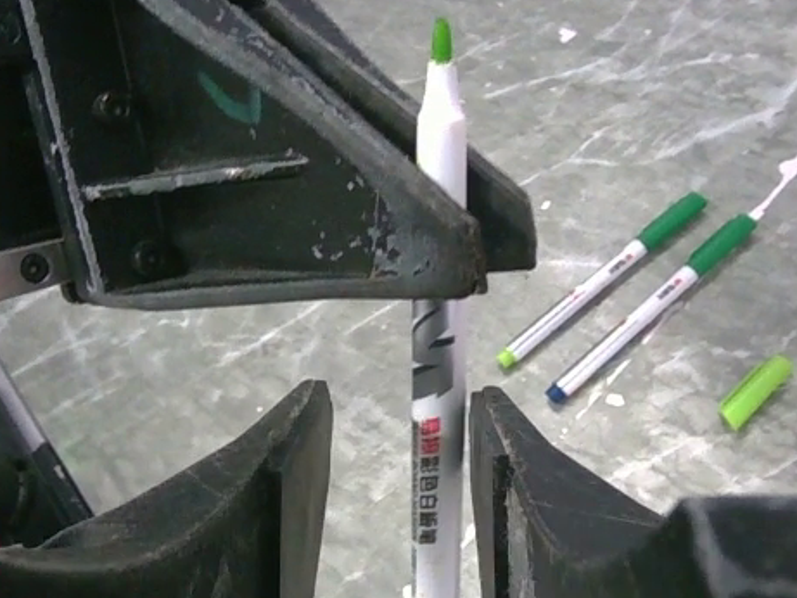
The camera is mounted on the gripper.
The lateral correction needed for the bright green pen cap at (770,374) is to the right.
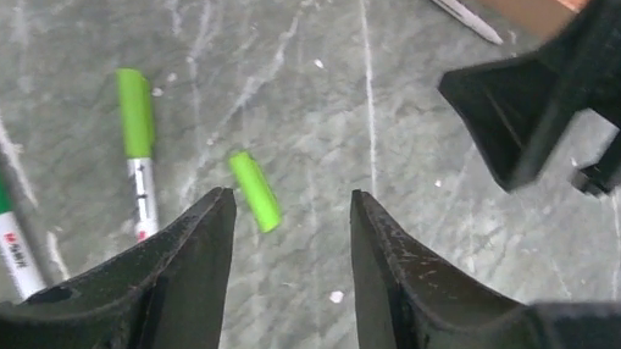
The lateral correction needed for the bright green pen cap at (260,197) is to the left.
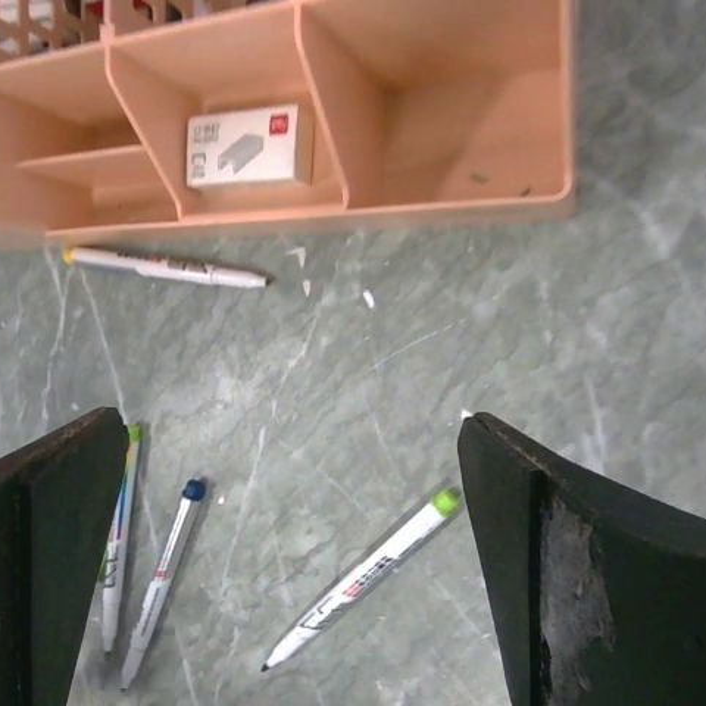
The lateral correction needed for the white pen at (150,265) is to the left.
